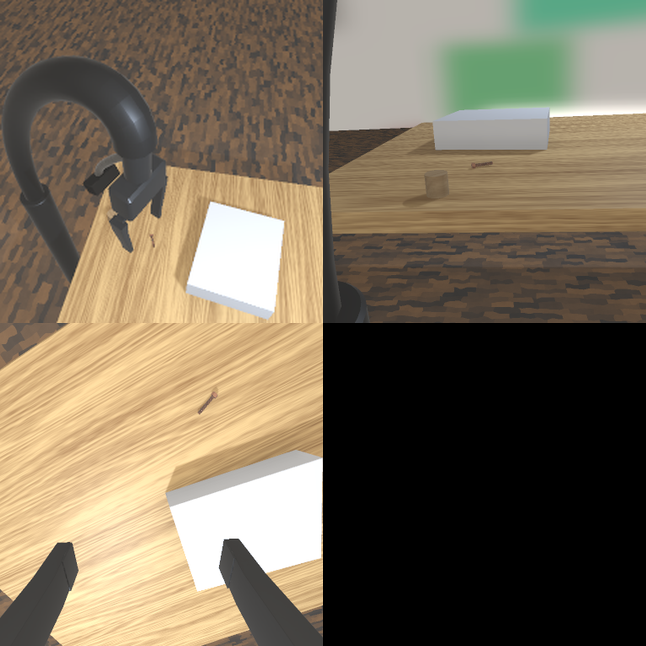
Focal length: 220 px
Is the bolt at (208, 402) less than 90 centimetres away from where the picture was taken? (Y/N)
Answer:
Y
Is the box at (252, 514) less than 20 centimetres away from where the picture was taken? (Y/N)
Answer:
N
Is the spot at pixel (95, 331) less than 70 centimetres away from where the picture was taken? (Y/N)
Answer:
Y
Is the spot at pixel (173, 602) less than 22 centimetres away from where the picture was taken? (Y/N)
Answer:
N
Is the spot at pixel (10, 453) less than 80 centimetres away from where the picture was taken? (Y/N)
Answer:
Y
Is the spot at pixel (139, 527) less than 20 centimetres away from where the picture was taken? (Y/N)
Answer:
N
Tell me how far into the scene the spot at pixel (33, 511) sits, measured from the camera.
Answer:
41.2 centimetres
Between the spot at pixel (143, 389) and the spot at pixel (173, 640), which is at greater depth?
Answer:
the spot at pixel (173, 640)
